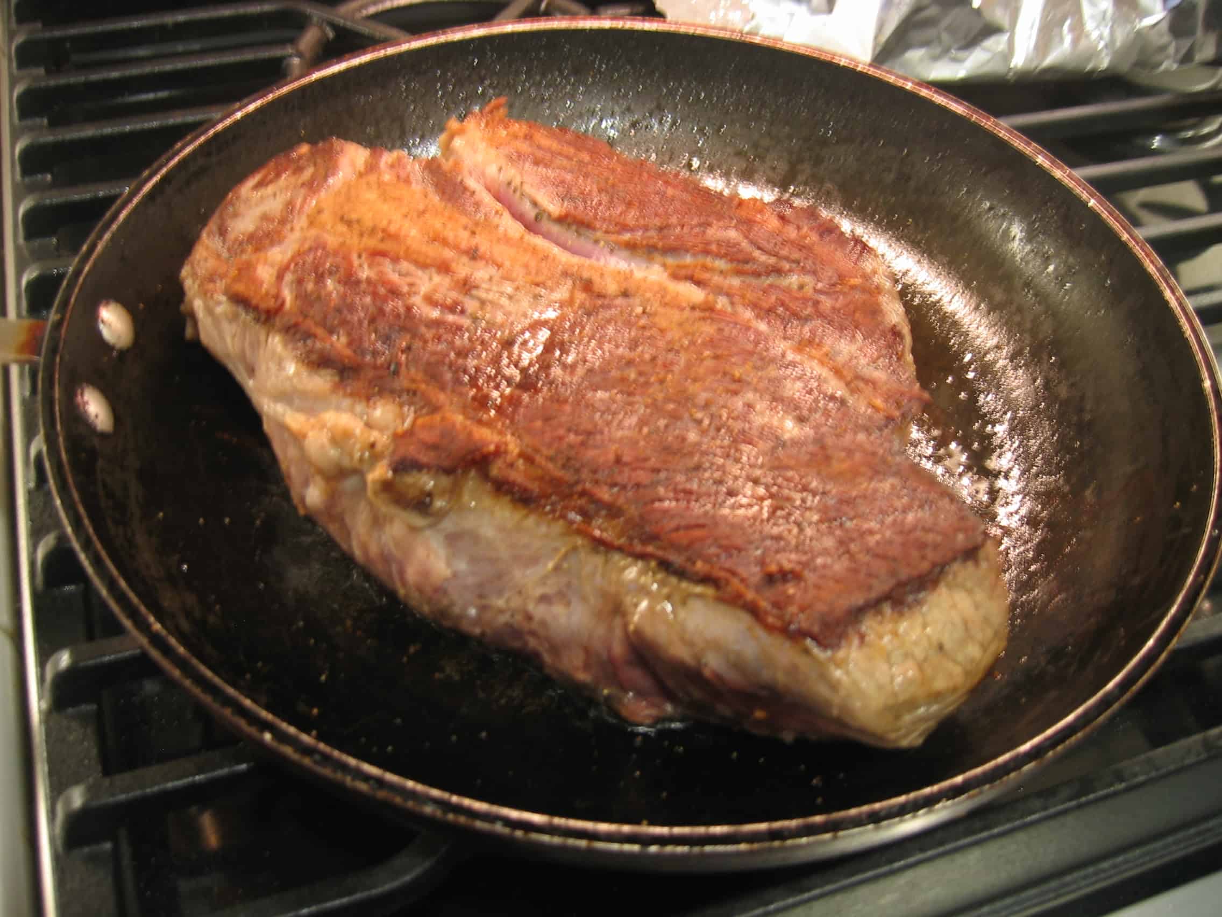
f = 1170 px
max dimension of the seared meat crust (centimeters): 21
the seared meat crust breadth (centimeters): 12
the seared meat crust distance from viewpoint (centimeters): 28
